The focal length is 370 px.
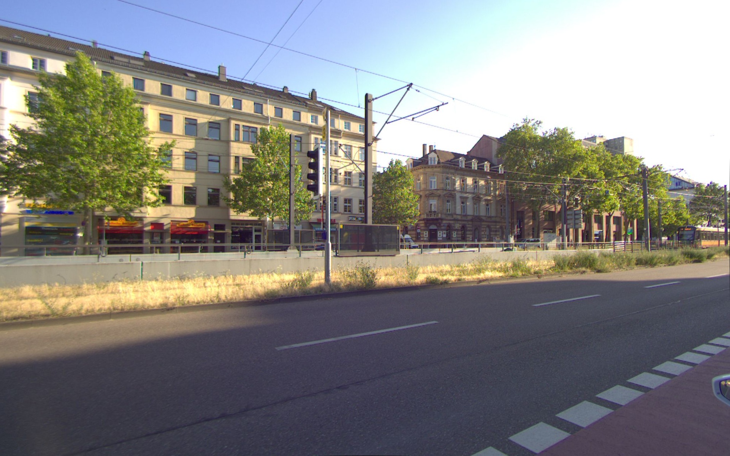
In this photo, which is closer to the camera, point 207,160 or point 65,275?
point 65,275

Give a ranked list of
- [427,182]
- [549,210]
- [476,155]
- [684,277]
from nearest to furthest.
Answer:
[684,277], [427,182], [476,155], [549,210]

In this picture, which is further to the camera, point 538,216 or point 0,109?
point 538,216

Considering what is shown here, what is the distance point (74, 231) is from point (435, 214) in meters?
45.2

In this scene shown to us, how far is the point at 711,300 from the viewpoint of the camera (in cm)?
897

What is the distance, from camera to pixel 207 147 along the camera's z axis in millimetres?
39018

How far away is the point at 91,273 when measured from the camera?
9997 mm

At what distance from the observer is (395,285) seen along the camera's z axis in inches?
392

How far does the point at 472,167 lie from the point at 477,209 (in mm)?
7211

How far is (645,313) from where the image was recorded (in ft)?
24.0

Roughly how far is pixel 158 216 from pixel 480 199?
165ft

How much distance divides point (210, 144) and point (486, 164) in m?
47.6

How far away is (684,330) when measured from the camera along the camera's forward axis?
19.9ft

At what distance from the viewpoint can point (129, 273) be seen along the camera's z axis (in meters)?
10.6

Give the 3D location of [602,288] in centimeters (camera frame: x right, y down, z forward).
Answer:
(662, 158, 1055)

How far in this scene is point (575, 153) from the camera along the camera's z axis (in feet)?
185

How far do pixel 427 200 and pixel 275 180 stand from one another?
32.0m

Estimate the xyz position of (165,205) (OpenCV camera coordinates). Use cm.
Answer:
(-1989, -244, 3674)

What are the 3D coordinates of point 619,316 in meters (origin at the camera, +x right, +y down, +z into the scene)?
(4.70, 1.54, 6.98)

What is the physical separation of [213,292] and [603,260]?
17319 millimetres

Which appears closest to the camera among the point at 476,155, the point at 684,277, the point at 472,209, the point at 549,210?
the point at 684,277

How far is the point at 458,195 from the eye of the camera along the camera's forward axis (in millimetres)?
62982
